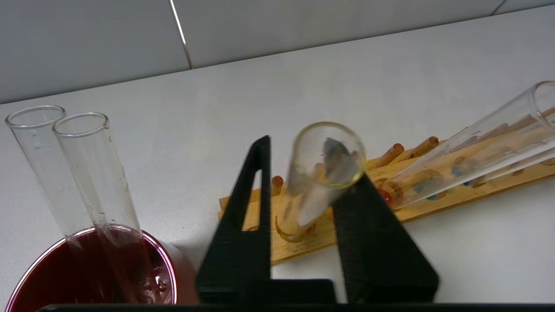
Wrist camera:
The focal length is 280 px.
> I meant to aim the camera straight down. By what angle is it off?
24°
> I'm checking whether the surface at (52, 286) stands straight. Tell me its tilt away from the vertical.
13°
